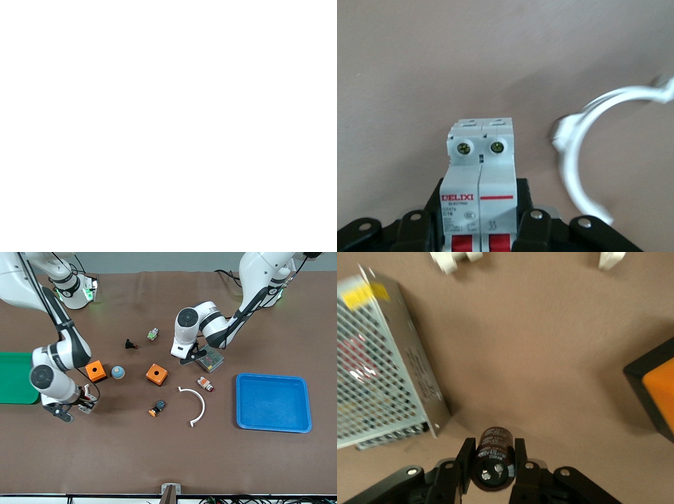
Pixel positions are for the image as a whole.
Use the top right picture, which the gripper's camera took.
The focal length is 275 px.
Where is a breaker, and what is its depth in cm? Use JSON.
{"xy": [480, 193], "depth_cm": 12.6}
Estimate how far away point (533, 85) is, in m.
0.233
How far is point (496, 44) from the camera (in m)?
0.227
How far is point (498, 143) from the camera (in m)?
0.145
